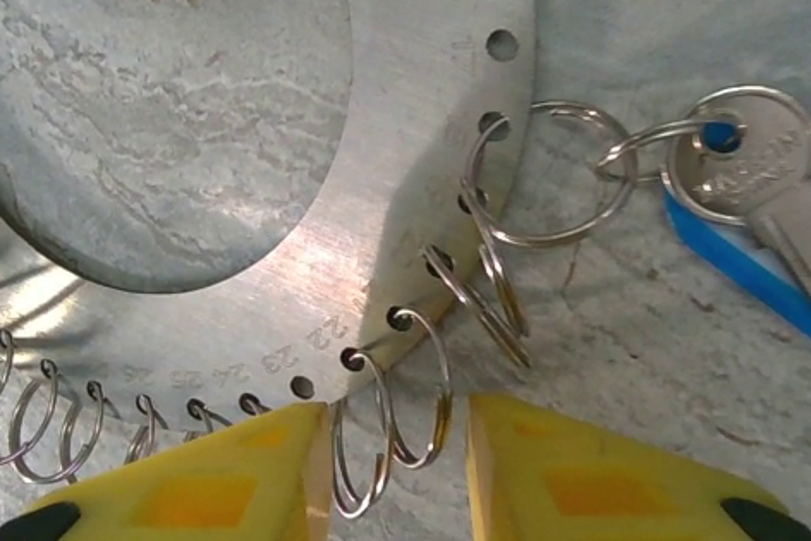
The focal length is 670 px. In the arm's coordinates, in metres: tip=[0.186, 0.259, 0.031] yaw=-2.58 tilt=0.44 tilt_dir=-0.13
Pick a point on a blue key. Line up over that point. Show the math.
Blue key: pixel (768, 186)
Going straight down, the gripper lands at: (435, 376)
Offset right in the image ~ 0.046 m
Offset up in the image ~ 0.034 m
Image right, in the arm's axes = (cos(yaw), sin(yaw)) = (cos(-2.58), sin(-2.58)) = (-0.846, -0.533)
Image up, in the arm's axes = (-sin(yaw), cos(yaw)) = (0.533, -0.846)
Move = offset right * image right + offset up * image up = 0.046 * (-0.846, -0.533) + 0.034 * (0.533, -0.846) = (-0.021, -0.053) m
New position = tip + move = (0.186, 0.259) + (-0.021, -0.053) = (0.165, 0.206) m
Length of the move = sqrt((-0.021)**2 + (-0.053)**2) = 0.057 m
Lined up already (within 0.02 m)? 0.057 >= 0.02, so no
